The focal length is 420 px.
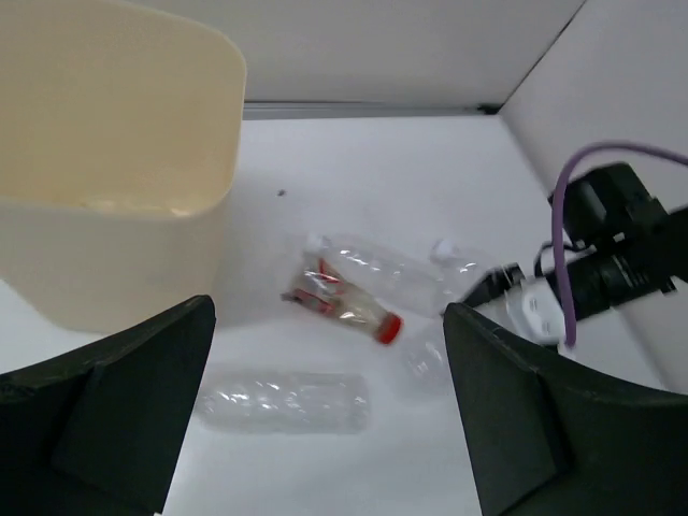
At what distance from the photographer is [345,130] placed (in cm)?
72.2

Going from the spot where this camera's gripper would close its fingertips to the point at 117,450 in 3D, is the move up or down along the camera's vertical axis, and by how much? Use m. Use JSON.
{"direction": "down", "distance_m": 0.023}

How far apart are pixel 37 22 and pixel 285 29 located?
34.8 centimetres

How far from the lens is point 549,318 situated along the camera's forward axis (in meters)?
0.315

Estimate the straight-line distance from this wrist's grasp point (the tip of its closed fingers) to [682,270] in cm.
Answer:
29.6

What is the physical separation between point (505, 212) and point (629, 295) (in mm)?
422

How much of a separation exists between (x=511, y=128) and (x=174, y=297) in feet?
2.603

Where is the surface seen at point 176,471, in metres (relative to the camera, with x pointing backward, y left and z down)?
(-0.416, 0.166, 0.208)

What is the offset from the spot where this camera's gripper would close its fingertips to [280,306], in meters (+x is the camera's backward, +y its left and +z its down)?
(-0.384, 0.075, 0.040)

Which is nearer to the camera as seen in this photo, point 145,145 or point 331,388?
point 145,145

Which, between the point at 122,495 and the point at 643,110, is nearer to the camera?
the point at 122,495

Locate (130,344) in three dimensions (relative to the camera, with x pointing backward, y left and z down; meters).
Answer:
(-0.097, 0.049, 0.019)

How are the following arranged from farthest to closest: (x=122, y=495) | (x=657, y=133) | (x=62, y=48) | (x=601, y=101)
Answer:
(x=601, y=101) → (x=657, y=133) → (x=62, y=48) → (x=122, y=495)

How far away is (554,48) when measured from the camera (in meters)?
0.787

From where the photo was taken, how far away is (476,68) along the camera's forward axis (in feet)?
2.606

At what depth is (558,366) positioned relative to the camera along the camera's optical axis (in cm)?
8.7

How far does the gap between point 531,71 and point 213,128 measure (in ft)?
2.314

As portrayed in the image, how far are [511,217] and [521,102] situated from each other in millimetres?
286

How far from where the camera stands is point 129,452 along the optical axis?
3.66 inches

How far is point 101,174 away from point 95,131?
0.213ft

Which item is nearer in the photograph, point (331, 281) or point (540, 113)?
point (331, 281)

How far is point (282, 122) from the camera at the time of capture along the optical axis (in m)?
0.685

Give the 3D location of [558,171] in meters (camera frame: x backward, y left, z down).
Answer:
(-0.812, -0.415, -0.175)

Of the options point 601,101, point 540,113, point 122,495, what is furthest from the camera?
point 540,113

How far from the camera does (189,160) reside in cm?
46.6

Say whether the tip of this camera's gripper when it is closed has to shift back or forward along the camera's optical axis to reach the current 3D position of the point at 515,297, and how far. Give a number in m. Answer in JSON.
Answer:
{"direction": "forward", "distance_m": 0.189}

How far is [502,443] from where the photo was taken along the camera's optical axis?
9.5 cm
